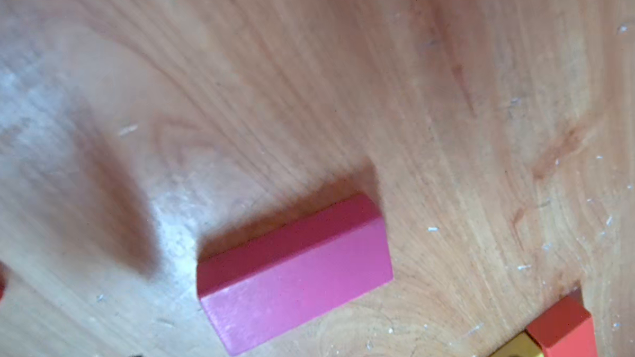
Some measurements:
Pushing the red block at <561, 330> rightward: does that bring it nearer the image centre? no
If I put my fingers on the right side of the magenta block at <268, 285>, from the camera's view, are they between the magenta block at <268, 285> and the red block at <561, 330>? yes
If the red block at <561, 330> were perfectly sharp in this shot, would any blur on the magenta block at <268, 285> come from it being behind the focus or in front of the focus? in front of the focus
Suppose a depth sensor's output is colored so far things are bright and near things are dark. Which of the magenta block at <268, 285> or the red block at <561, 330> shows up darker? the magenta block
